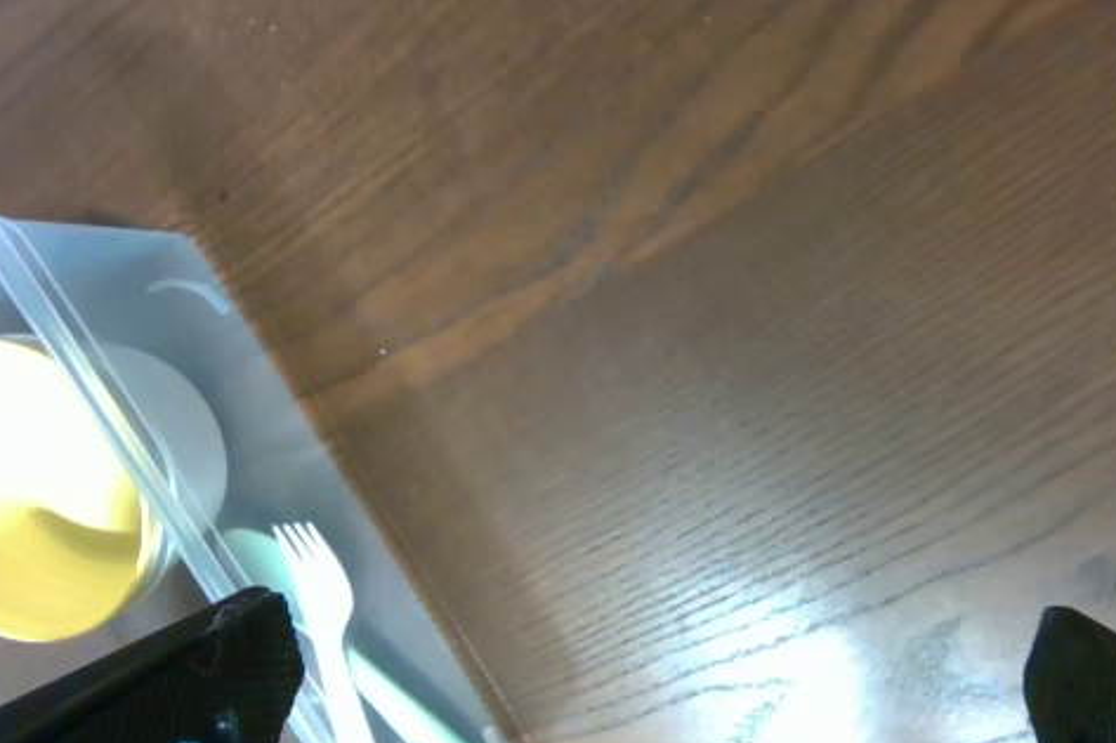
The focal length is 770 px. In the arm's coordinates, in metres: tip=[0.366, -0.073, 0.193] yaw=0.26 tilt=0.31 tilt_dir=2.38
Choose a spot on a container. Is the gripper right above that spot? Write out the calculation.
Container: pixel (95, 288)
Where the gripper would land: (744, 386)
Error right in the picture ≈ -0.261 m
Error up in the picture ≈ 0.036 m
Picture right, in the arm's axes = (cos(yaw), sin(yaw)) = (cos(0.26), sin(0.26)) = (0.966, 0.257)
Picture up, in the arm's axes = (-sin(yaw), cos(yaw)) = (-0.257, 0.966)
Move = error right × picture right + error up × picture up = -0.261 × (0.966, 0.257) + 0.036 × (-0.257, 0.966) = (-0.261, -0.032) m
Goal = tip + move = (0.366, -0.073) + (-0.261, -0.032) = (0.105, -0.105) m
Length of the move = √((-0.261)² + (-0.032)²) = 0.263 m
Lined up (within 0.02 m)? 0.263 ≥ 0.02, so no
